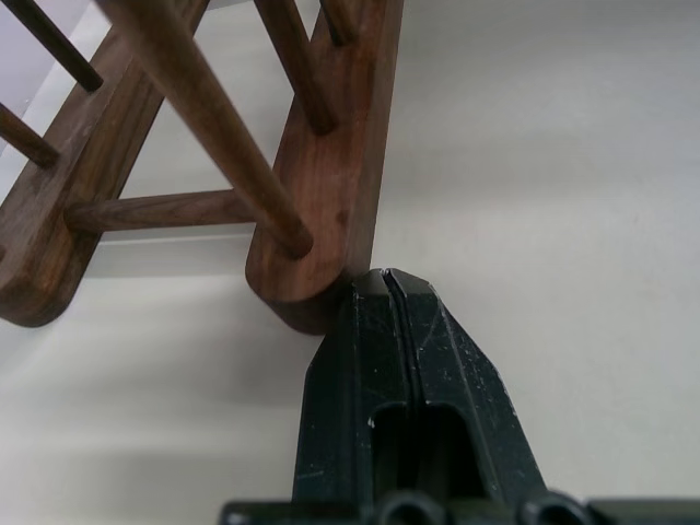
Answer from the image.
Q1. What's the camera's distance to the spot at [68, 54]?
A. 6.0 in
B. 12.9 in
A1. A

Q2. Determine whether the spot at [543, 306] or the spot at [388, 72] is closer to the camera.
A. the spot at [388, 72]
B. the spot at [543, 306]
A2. B

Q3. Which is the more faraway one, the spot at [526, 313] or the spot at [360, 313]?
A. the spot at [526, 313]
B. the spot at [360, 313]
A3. A

